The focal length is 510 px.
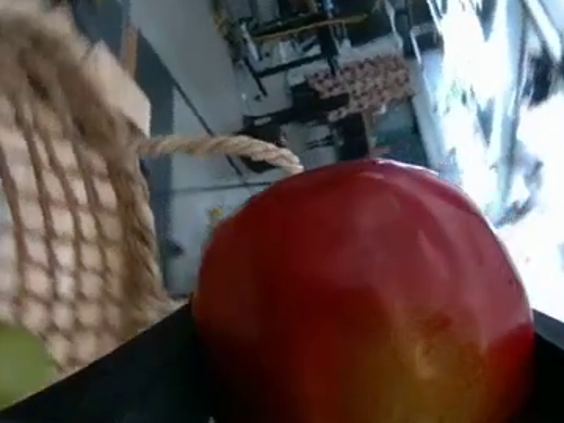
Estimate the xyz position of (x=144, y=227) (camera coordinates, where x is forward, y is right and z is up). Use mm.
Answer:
(333, -88, -11)

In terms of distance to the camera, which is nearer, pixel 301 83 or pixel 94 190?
pixel 94 190

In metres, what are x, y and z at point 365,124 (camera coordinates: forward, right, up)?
(4.478, 0.749, 0.767)

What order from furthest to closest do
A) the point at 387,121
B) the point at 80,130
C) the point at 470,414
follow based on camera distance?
the point at 387,121 → the point at 80,130 → the point at 470,414

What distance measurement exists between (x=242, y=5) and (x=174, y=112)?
1950mm

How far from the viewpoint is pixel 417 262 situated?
7.7cm

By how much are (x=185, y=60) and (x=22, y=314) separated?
10.522 ft

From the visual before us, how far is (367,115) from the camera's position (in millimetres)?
4477

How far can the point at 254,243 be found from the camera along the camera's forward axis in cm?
8.1

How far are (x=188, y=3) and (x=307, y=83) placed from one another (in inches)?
50.44

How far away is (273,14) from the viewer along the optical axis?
452.1 centimetres

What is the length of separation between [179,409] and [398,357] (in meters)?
0.034

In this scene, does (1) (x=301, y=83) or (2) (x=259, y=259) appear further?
(1) (x=301, y=83)

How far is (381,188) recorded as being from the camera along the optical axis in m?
0.083

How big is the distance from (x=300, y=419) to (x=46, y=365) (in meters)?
0.305

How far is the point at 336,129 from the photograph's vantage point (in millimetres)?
4477

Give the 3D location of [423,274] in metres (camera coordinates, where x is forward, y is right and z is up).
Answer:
(0.076, 0.022, -0.010)

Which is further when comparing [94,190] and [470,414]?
[94,190]

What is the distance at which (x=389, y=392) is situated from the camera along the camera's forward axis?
72mm

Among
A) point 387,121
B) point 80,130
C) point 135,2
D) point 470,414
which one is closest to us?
point 470,414

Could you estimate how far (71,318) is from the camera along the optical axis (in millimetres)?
356

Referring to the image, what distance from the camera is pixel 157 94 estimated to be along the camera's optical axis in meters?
2.871

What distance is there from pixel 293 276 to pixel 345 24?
475.8 centimetres
